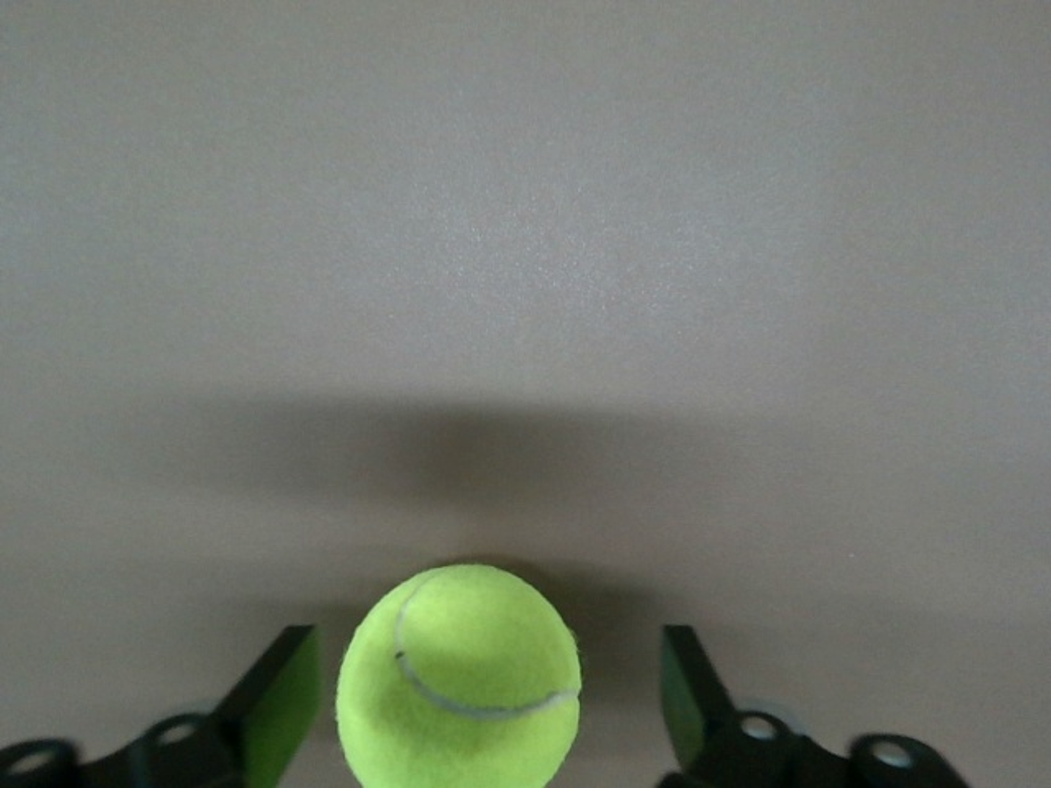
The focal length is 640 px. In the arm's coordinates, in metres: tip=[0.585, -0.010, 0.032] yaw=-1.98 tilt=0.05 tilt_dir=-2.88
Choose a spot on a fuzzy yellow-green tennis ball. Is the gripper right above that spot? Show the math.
Fuzzy yellow-green tennis ball: at (458, 677)
Where the gripper would land: (490, 641)
Gap right in the picture ≈ -0.007 m
Gap up in the picture ≈ -0.001 m
Picture right, in the arm's axes = (cos(yaw), sin(yaw)) = (cos(-1.98), sin(-1.98)) = (-0.398, -0.917)
Picture up, in the arm's axes = (-sin(yaw), cos(yaw)) = (0.917, -0.398)
Move = gap right × picture right + gap up × picture up = -0.007 × (-0.398, -0.917) + (-0.001) × (0.917, -0.398) = (0.002, 0.007) m
New position = tip + move = (0.585, -0.010) + (0.002, 0.007) = (0.587, -0.003) m
Distance to move = √(0.002² + 0.007²) = 0.007 m
Lined up (within 0.02 m)? 0.007 < 0.02, so yes
